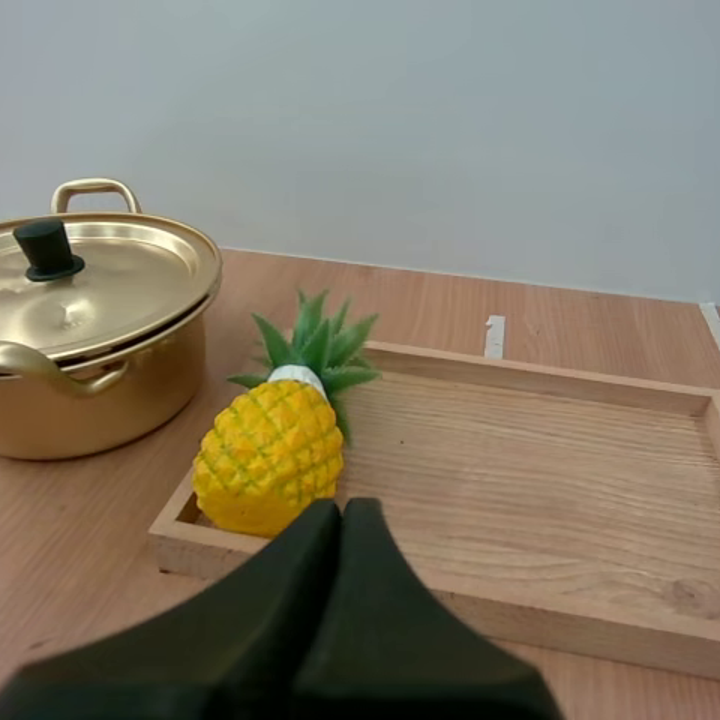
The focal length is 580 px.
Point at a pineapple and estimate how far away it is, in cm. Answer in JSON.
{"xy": [272, 453], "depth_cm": 21.9}
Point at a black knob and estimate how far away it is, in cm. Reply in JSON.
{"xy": [44, 243], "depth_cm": 28.4}
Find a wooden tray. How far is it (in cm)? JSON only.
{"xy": [584, 513], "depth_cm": 27.1}
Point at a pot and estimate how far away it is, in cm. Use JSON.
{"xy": [65, 315], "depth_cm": 27.4}
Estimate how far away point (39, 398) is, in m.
0.26
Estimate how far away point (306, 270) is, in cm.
48.1
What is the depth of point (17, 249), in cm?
33.8
